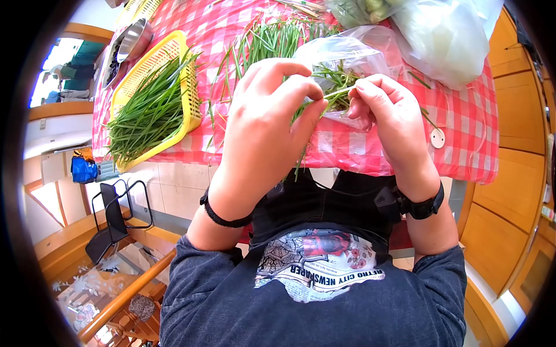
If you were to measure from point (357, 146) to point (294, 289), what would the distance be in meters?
0.25

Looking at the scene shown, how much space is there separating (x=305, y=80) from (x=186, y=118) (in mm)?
212

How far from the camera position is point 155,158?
1.226ft

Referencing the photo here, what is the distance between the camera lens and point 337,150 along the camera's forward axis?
302 mm

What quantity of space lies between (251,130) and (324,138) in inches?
7.21

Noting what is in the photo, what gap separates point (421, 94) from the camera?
10.24 inches

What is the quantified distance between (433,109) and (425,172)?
0.638 feet

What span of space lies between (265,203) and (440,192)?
1.372ft

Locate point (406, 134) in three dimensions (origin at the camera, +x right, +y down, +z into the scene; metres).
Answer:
(0.113, -0.039, 0.154)

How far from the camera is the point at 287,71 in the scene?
150 mm

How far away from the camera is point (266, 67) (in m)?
0.13

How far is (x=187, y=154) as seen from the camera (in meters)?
0.34

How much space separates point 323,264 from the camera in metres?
0.27

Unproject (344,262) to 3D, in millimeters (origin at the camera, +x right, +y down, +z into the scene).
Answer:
(86, 160, 282)

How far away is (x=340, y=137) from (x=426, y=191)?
17.1 centimetres

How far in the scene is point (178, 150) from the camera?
1.105 feet

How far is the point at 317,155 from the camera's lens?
30.5 cm

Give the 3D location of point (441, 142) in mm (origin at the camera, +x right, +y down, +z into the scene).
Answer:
(292, -60, 266)
